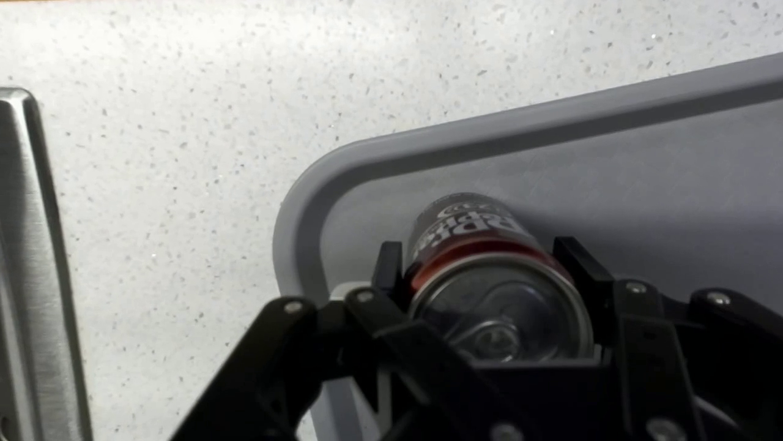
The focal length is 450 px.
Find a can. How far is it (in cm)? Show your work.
Pixel: (496, 297)
Opposite edges: (405, 278), (568, 275)
Size in pixels = √((568 - 405)² + (278 - 275)²) = 163 px
Actual size ≈ 4.9 cm
Distance from the camera = focal length · actual size / size in pixels = 450 · 4.9 / 163 = 13.5 cm
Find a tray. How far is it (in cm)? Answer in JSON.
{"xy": [634, 167], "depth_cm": 22.2}
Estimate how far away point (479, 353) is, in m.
0.135
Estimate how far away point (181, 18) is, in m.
0.223
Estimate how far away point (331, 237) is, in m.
0.237
